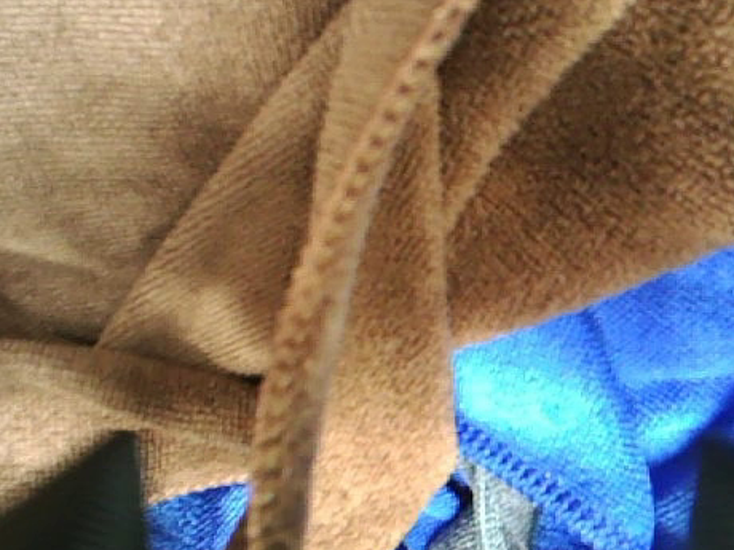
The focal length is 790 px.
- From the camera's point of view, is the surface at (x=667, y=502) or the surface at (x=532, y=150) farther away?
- The surface at (x=667, y=502)
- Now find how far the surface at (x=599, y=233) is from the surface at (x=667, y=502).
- About 59 millimetres
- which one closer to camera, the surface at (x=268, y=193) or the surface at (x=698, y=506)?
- The surface at (x=698, y=506)
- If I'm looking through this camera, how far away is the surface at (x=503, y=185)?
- About 120 millimetres
